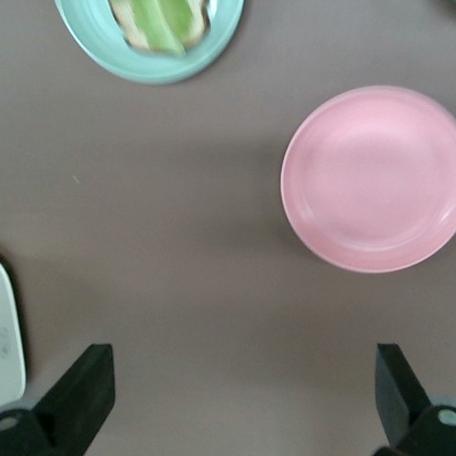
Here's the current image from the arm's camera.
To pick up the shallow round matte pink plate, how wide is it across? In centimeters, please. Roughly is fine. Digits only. 20
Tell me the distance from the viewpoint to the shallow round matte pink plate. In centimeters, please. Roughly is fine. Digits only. 48
